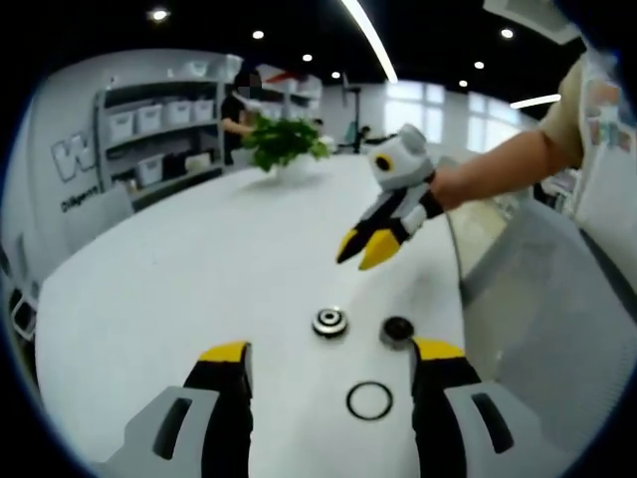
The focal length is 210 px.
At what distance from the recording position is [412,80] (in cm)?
353.4

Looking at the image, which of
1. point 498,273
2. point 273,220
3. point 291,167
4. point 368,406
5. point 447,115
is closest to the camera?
point 368,406

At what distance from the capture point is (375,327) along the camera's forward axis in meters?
0.25

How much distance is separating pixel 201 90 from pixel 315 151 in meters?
2.30

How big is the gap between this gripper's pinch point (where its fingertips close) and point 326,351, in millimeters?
122

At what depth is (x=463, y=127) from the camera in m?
3.58

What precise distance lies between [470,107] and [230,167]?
516.8 cm

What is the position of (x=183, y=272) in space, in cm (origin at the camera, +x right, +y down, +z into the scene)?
(-27.4, 5.4, 33.8)

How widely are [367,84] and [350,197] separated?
5050 mm

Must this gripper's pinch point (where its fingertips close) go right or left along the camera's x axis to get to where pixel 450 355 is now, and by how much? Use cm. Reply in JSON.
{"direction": "right", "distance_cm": 5.7}

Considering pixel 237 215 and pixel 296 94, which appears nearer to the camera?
pixel 237 215

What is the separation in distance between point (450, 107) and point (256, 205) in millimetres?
5182

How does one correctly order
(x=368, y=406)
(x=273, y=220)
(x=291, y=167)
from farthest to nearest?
(x=291, y=167) > (x=273, y=220) > (x=368, y=406)

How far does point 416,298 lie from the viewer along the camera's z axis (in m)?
0.29

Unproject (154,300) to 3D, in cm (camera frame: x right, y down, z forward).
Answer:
(-29.6, 9.6, 26.6)

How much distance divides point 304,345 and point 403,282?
0.18 m

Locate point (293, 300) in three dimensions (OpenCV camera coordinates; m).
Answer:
(-0.048, 0.079, 0.292)

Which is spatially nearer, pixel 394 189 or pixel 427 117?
pixel 394 189

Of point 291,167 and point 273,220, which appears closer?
point 273,220

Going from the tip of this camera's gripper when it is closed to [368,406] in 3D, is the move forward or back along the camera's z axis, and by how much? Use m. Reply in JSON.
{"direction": "forward", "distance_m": 0.043}

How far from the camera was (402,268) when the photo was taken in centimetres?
35.3

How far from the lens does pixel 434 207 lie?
262 millimetres

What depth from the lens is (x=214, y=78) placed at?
5.032ft

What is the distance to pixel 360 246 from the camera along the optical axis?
0.873ft

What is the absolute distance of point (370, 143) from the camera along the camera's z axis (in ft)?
11.42

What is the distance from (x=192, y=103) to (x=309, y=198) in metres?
1.99

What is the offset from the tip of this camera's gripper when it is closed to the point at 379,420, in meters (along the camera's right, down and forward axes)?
(0.047, 0.108, 0.028)
